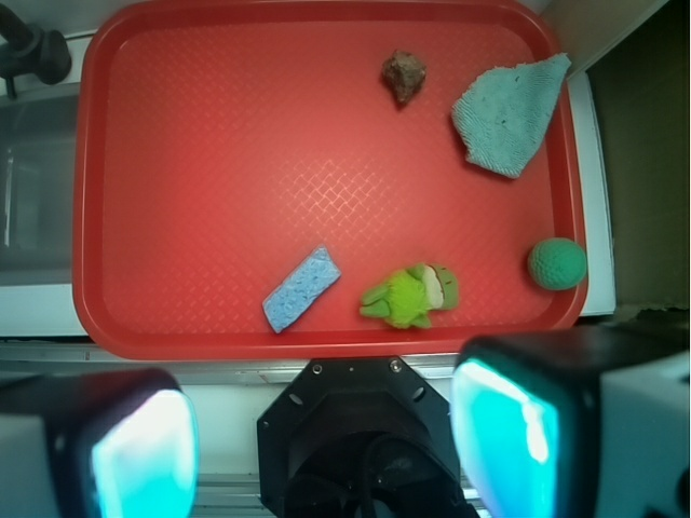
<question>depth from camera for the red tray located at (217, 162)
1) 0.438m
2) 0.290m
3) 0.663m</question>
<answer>2</answer>
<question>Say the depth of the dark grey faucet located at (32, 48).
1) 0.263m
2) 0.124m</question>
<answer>1</answer>
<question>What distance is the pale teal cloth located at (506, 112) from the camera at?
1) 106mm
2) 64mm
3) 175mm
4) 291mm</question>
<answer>4</answer>
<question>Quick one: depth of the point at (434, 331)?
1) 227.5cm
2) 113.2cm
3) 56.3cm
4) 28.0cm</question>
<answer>4</answer>
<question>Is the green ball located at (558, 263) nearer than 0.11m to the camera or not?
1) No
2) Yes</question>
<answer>1</answer>
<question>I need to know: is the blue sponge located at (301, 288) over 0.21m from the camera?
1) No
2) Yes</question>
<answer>2</answer>
